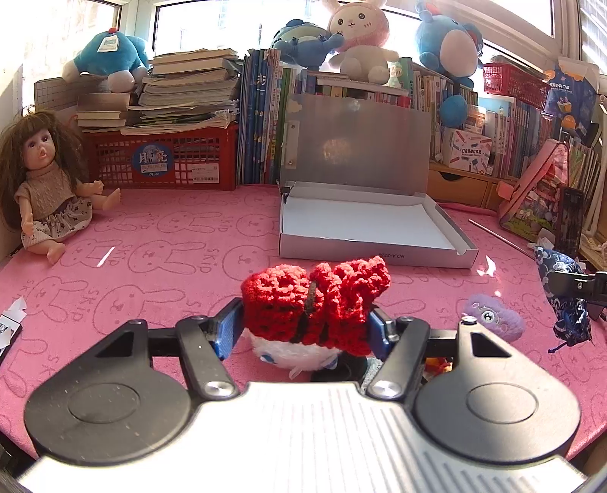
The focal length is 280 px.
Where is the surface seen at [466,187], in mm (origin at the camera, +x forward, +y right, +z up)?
(606, 401, 126)

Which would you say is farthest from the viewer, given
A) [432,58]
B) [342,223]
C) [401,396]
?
[432,58]

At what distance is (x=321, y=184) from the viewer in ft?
1.80

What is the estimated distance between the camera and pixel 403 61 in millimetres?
525

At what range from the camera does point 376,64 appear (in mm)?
537

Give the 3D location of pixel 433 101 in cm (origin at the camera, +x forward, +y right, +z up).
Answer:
(57.4, 31.4, 33.0)

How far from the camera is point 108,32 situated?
35.3 centimetres

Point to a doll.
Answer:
[46,186]

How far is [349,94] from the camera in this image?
1.794 feet

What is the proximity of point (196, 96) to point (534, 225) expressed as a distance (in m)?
0.77

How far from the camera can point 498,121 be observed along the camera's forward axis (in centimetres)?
54.1

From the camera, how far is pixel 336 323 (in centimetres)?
12.2

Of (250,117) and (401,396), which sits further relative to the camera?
(250,117)

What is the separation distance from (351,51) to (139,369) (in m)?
0.70

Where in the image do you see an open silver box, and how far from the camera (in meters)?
[364,224], 0.480 meters

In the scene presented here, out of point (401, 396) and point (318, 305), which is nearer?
point (401, 396)

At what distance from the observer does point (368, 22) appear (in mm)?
506

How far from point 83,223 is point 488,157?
0.87 m

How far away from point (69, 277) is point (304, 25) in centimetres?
67.5
